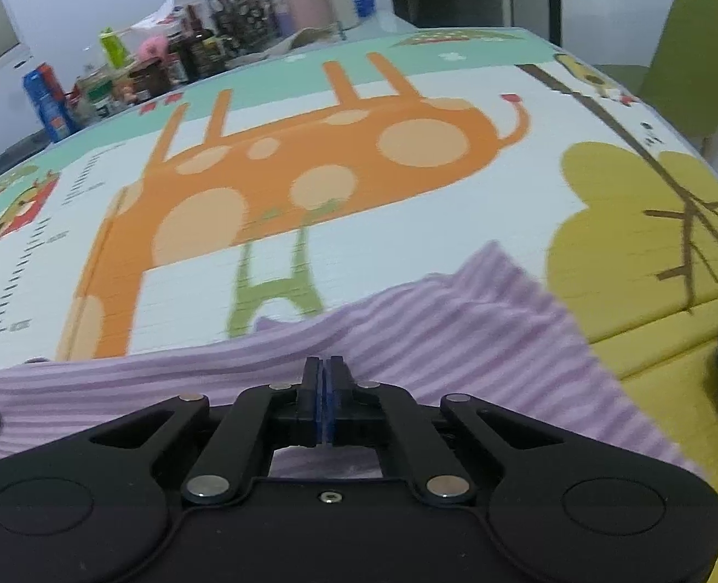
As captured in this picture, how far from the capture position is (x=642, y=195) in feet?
0.796

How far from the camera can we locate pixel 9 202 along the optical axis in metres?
0.469

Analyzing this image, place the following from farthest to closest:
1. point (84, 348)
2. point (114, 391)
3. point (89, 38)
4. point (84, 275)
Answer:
point (89, 38) → point (84, 275) → point (84, 348) → point (114, 391)

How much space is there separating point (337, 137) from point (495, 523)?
323mm

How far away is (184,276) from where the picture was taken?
24.8 centimetres

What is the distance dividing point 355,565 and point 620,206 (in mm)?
277

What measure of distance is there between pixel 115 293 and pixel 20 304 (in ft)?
0.411

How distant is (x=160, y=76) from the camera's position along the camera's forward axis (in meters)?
0.574

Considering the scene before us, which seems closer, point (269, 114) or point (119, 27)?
point (269, 114)

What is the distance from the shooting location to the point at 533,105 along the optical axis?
334mm

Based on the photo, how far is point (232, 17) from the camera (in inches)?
22.28

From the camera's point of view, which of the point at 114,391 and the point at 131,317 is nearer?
the point at 114,391

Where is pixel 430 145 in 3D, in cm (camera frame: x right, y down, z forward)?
(5.6, -11.0, 29.5)

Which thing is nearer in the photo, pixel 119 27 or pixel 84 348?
pixel 84 348

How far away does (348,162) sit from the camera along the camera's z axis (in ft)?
0.970

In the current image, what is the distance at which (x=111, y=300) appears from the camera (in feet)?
0.807

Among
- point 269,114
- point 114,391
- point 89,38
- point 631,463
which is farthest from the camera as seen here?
point 89,38

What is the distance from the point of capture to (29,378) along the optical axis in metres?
0.176

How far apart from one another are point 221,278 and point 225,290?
0.012m

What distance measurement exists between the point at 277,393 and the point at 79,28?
61.02 inches

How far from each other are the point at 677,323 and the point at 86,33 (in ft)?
5.307

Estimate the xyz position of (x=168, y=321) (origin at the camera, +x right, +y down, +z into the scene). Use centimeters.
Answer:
(-11.3, 1.9, 22.5)

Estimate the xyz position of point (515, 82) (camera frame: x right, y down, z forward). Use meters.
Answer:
(0.180, -0.230, 0.390)
